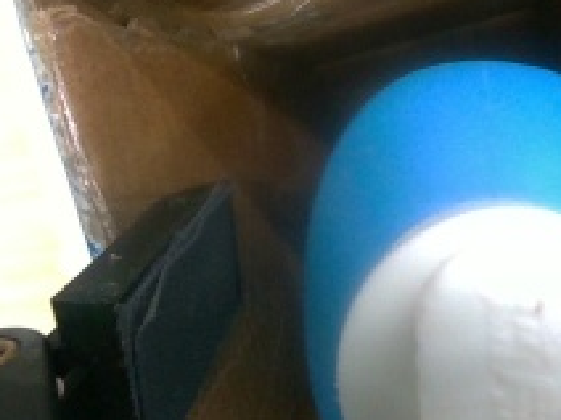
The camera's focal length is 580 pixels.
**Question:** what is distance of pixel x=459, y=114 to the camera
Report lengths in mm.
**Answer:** Approx. 65 millimetres.

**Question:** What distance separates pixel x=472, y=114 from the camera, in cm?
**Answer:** Approx. 6.4 centimetres.

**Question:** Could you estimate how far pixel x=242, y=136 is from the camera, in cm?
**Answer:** Approx. 14.1 centimetres.

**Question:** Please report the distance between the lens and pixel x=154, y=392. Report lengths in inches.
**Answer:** Approx. 2.8 inches.

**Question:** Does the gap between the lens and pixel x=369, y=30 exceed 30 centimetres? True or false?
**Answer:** False.

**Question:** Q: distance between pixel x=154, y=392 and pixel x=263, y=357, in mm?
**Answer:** Approx. 48 millimetres.

